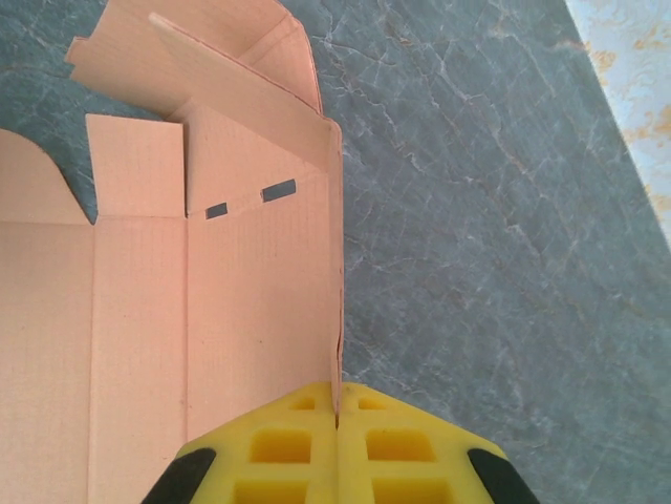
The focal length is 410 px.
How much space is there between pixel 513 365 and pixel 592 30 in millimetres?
282

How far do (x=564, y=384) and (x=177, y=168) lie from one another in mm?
303

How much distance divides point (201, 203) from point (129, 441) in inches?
4.23

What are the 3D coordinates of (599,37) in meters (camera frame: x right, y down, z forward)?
(0.216, -0.175, 0.337)

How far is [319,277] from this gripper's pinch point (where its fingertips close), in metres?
0.040

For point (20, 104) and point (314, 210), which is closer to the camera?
point (314, 210)

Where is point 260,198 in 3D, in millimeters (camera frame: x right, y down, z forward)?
(-28, -17, 144)

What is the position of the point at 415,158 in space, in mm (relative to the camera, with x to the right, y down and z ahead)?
(47, -56, 254)

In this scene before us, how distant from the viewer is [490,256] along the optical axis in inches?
10.91

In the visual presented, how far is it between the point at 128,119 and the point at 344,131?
0.371 ft

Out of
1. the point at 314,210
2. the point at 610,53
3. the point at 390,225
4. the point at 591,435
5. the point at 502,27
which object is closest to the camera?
the point at 314,210

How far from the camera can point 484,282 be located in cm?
27.4

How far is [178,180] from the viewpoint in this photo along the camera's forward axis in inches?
7.07

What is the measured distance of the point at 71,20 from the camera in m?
0.178

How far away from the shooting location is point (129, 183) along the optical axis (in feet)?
0.579

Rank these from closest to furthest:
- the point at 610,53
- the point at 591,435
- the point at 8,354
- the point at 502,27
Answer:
the point at 8,354
the point at 502,27
the point at 591,435
the point at 610,53

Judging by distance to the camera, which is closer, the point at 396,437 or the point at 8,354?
the point at 396,437

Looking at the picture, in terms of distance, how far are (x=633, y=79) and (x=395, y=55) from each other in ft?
0.750

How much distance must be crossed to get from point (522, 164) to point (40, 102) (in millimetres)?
286

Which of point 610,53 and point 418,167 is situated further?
point 610,53

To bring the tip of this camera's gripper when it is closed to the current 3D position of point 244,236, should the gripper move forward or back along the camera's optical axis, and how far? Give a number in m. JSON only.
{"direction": "forward", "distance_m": 0.060}

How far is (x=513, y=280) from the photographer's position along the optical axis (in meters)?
0.286

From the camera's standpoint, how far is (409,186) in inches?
9.87

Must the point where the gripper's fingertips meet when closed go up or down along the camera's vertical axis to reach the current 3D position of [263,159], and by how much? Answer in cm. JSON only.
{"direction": "up", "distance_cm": 6.6}

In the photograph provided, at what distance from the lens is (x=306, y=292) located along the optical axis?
0.415 feet

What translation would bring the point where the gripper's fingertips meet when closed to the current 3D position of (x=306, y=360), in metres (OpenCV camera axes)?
(-0.010, -0.001, 0.032)

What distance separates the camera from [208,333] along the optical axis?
0.173 m
